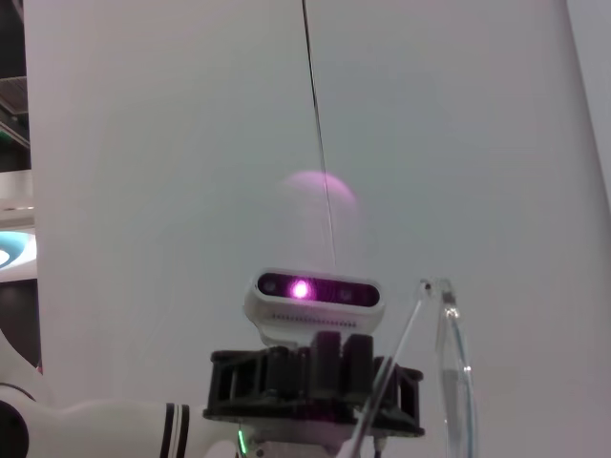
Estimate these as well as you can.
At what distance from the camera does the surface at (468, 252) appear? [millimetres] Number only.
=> 821
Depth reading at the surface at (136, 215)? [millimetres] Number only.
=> 823
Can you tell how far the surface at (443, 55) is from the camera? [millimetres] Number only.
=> 847
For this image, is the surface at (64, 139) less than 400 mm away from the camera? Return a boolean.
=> False
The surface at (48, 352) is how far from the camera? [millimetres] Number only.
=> 797
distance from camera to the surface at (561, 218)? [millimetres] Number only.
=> 831
